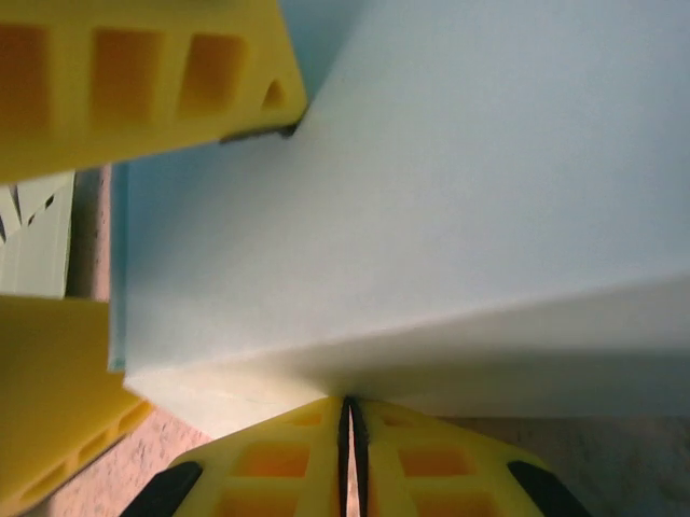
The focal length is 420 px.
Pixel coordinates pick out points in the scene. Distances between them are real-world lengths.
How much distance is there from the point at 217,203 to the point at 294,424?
0.046m

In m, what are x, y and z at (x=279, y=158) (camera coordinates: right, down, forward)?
(-0.012, -0.018, 0.075)

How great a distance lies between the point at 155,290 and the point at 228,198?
0.032 meters

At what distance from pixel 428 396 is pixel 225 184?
57mm

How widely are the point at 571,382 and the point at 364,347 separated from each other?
3.1 cm

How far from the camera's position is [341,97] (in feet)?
0.220

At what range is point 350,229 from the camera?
6.3 cm

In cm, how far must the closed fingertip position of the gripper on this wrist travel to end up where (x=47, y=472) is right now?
6.9

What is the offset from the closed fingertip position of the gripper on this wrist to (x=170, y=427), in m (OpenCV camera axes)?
(-0.067, 0.027, 0.064)

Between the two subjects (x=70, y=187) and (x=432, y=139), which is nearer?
(x=432, y=139)

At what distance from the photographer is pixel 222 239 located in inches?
3.24

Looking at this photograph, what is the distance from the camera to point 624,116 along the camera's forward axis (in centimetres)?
4.2

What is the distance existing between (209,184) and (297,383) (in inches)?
1.75

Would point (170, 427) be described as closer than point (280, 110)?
No

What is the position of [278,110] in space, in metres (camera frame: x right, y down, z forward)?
(-0.011, -0.024, 0.065)

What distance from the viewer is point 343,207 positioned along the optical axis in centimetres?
6.4

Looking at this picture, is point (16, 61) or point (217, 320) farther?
point (217, 320)

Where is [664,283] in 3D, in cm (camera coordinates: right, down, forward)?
(3.0, 0.2, 4.0)

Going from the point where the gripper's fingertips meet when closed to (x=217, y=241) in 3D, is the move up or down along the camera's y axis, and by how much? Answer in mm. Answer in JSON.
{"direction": "up", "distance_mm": 39}

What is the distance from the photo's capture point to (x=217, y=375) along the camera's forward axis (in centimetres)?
8.6

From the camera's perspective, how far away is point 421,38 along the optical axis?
0.193 feet

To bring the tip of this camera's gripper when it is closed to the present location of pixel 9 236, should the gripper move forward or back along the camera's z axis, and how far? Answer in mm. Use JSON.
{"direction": "forward", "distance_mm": 237}

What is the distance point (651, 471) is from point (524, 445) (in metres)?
0.020

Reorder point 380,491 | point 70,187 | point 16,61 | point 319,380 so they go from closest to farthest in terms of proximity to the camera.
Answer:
point 16,61, point 380,491, point 319,380, point 70,187

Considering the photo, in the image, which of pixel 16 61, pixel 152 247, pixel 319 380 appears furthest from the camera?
pixel 152 247

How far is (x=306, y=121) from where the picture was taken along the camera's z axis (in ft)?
0.234

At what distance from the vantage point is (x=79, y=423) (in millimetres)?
99
